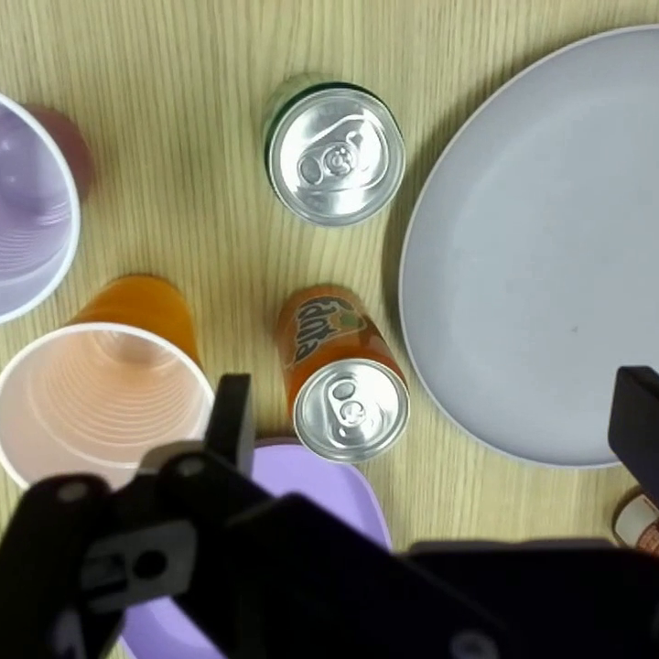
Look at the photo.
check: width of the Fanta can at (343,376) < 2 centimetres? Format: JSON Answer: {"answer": false}
